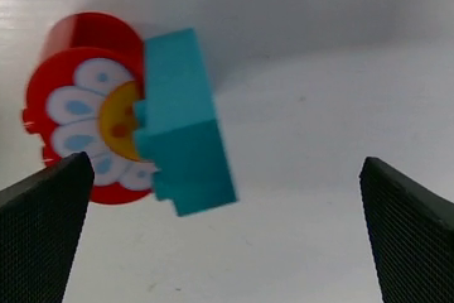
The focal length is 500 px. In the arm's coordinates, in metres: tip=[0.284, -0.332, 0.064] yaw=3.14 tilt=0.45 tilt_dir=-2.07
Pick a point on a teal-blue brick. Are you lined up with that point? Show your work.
Teal-blue brick: at (186, 124)
Going straight down, the gripper lands at: (224, 162)
Gap right in the picture ≈ -0.011 m
Gap up in the picture ≈ 0.019 m
Picture right, in the arm's axes = (cos(yaw), sin(yaw)) = (cos(3.14), sin(3.14)) = (-1.000, 0.002)
Picture up, in the arm's axes = (-sin(yaw), cos(yaw)) = (-0.002, -1.000)
Move = gap right × picture right + gap up × picture up = -0.011 × (-1.000, 0.002) + 0.019 × (-0.002, -1.000) = (0.011, -0.019) m
New position = tip + move = (0.284, -0.332) + (0.011, -0.019) = (0.295, -0.351) m
Length of the move = √(0.011² + (-0.019)²) = 0.022 m
Lined up (within 0.02 m)? 0.022 ≥ 0.02, so no
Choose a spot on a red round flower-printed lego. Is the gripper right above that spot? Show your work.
Red round flower-printed lego: at (87, 112)
Going straight down, the gripper lands at: (224, 162)
Gap right in the picture ≈ -0.040 m
Gap up in the picture ≈ 0.009 m
Picture right, in the arm's axes = (cos(yaw), sin(yaw)) = (cos(3.14), sin(3.14)) = (-1.000, 0.002)
Picture up, in the arm's axes = (-sin(yaw), cos(yaw)) = (-0.002, -1.000)
Move = gap right × picture right + gap up × picture up = -0.040 × (-1.000, 0.002) + 0.009 × (-0.002, -1.000) = (0.040, -0.009) m
New position = tip + move = (0.284, -0.332) + (0.040, -0.009) = (0.324, -0.341) m
Length of the move = √(0.040² + (-0.009)²) = 0.041 m
Lined up (within 0.02 m)? 0.041 ≥ 0.02, so no
